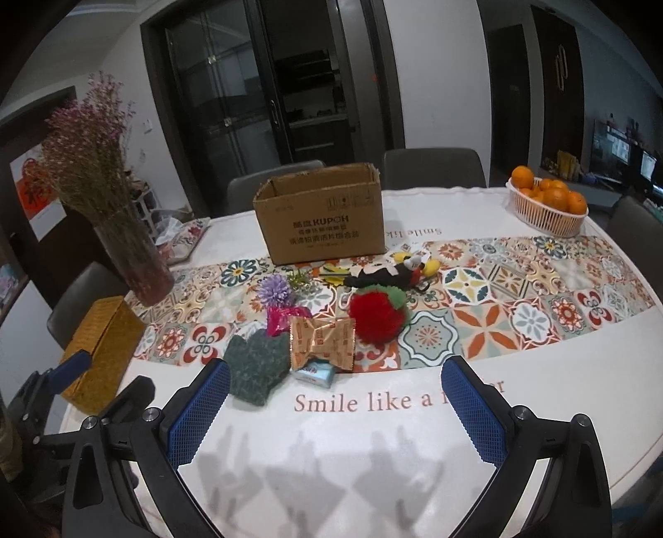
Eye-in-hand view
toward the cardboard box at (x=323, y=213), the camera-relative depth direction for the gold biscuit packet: farther
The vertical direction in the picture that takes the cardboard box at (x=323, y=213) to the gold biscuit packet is down.
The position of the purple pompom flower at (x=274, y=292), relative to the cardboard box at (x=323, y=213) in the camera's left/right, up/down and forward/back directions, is 8 cm to the left, 14 cm down and 4 cm back.
